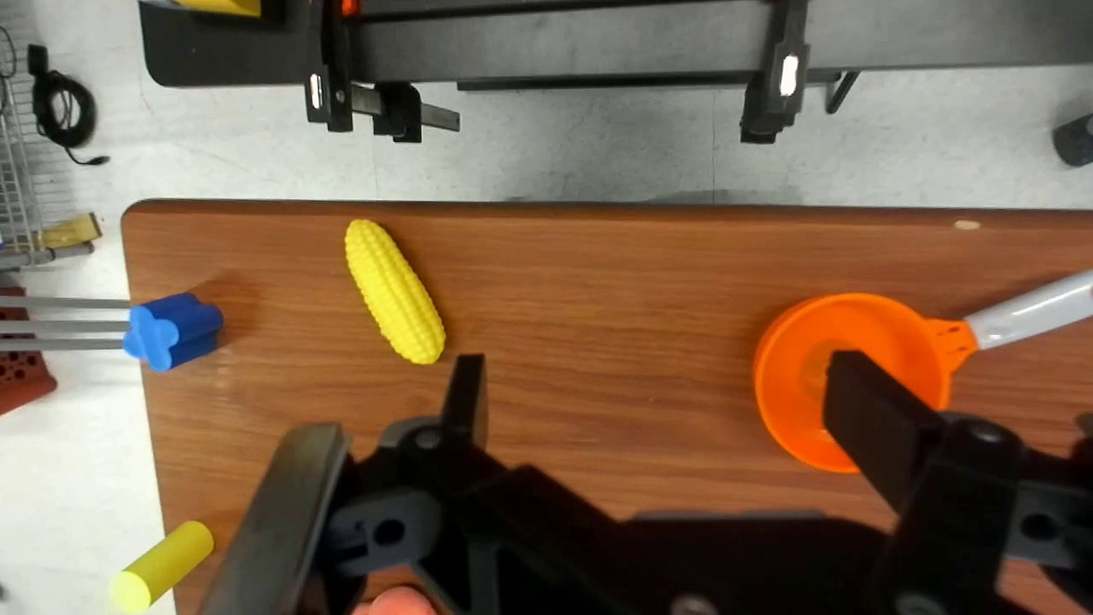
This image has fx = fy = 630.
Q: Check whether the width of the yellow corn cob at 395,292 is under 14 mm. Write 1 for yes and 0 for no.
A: 0
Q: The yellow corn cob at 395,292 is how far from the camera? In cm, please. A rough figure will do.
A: It's 35 cm away.
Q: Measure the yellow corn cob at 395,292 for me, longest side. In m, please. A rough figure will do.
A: Best guess, 0.09 m.
